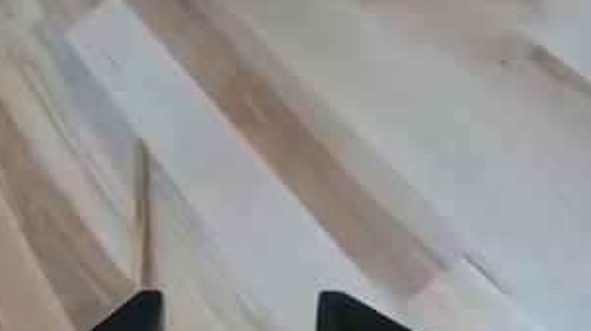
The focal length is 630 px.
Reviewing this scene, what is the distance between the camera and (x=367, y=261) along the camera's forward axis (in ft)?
0.968

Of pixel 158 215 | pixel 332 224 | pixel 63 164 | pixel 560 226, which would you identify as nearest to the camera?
pixel 560 226

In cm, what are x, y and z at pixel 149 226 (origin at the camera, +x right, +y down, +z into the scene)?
(-7.8, 3.2, 32.9)

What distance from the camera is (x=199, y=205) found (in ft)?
1.074

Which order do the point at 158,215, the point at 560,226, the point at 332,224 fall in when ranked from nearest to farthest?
the point at 560,226 → the point at 332,224 → the point at 158,215

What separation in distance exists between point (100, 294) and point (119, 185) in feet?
0.205

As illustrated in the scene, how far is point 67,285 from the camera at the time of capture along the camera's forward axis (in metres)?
0.325

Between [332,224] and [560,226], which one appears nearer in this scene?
[560,226]

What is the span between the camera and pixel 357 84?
33.6 centimetres

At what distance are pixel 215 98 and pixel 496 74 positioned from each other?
0.141 metres

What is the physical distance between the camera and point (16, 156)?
0.372 metres

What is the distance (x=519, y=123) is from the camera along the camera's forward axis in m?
0.308

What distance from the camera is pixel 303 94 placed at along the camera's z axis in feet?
1.120

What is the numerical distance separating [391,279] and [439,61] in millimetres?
113

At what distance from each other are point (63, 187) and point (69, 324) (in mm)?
82

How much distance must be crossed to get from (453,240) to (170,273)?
0.441 feet

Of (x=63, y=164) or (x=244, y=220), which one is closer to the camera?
(x=244, y=220)

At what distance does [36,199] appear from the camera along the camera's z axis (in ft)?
1.162

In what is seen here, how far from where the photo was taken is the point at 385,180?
31.0cm

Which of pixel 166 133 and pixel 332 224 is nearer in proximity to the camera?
pixel 332 224

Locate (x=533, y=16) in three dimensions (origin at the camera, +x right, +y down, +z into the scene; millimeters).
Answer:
(110, -70, 330)

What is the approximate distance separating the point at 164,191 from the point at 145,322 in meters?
0.253

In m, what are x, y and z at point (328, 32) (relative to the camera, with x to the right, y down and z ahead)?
(0.016, -0.071, 0.355)
